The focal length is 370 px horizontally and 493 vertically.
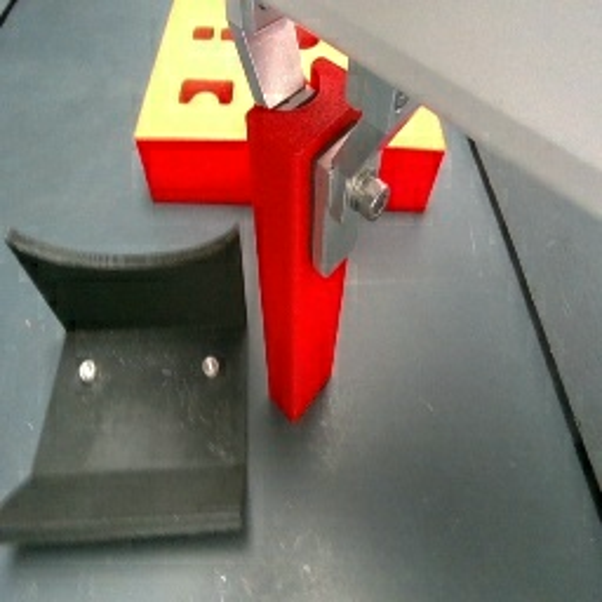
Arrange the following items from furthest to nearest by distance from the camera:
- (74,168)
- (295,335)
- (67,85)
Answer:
(67,85) > (74,168) > (295,335)

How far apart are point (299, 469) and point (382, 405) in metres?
0.06

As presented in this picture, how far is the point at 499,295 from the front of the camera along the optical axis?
27.7 centimetres

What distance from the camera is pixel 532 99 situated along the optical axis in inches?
2.29

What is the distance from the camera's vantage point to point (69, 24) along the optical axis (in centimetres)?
41.7

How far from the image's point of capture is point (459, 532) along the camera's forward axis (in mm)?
204

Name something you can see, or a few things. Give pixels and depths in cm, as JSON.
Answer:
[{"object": "board", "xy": [203, 142], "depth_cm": 26.5}, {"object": "dark fixture", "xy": [132, 377], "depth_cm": 22.8}]

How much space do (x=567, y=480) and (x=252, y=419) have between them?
19.3 cm

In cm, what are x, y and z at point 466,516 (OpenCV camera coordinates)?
(9.9, 9.3, 20.8)

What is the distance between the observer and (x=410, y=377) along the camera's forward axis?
0.801ft

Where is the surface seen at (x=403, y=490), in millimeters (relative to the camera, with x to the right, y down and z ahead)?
(64, 83, 213)

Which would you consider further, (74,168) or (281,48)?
(74,168)

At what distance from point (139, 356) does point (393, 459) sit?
16.6 cm

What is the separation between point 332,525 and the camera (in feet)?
0.67

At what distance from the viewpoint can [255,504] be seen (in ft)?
0.68

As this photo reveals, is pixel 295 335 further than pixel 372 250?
No

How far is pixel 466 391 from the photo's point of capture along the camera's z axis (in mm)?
242

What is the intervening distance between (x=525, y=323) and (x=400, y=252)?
97 mm
